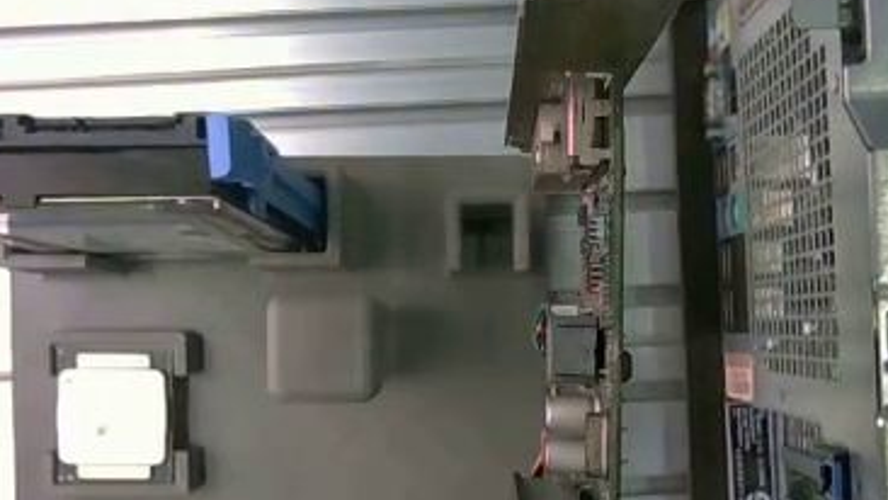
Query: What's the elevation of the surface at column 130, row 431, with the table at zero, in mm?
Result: 21
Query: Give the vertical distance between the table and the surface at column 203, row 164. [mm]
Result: 157
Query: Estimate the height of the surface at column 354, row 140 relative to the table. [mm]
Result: 0
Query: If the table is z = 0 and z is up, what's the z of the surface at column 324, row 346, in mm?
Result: 144
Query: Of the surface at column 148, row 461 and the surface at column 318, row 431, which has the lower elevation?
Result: surface at column 318, row 431
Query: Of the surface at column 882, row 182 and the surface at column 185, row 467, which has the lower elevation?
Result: surface at column 185, row 467
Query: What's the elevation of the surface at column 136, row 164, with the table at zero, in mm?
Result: 156
